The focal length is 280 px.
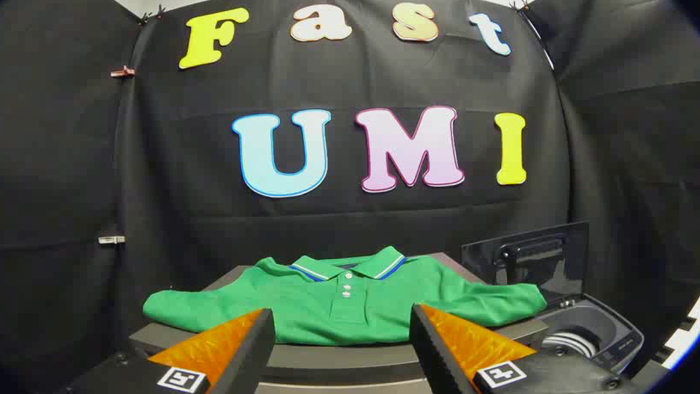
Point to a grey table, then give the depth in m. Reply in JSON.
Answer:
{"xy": [335, 368], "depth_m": 0.170}

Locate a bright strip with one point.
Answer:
(696, 316)

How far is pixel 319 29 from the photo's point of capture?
87.6 centimetres

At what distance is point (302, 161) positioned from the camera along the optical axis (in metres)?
0.878

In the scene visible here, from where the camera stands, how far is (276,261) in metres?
0.876

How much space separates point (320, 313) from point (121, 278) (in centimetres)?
106.9

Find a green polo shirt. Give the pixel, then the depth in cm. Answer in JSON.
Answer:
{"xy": [343, 298], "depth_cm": 27.2}

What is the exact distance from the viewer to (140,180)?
32.01 inches

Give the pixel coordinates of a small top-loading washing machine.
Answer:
(593, 337)

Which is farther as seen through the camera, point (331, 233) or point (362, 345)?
point (331, 233)

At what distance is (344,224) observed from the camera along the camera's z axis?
89.5 centimetres

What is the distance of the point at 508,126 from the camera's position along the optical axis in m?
0.938

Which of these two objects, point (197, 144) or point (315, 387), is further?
point (197, 144)

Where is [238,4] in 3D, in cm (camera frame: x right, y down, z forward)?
(-45.9, -92.5, 84.0)

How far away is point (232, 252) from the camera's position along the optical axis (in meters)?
0.865

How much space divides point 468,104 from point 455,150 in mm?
221

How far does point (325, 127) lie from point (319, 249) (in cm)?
45.3

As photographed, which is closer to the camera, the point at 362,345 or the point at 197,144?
the point at 362,345

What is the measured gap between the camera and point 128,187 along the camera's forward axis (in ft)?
2.591

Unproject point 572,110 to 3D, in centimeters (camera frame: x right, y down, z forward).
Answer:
(98.6, -43.1, 89.7)

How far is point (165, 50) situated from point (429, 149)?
44.72 inches
